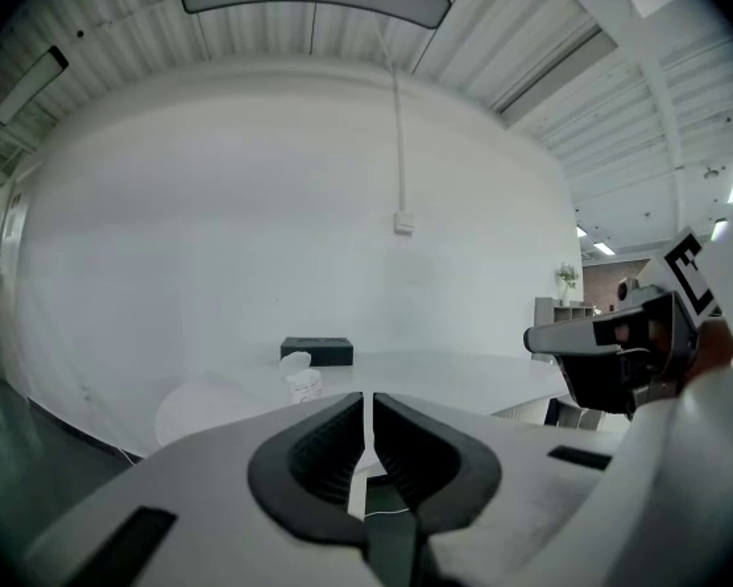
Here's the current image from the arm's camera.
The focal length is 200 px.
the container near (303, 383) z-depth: 0.341 m
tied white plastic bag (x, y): no tied white plastic bag visible
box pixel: (317, 350)
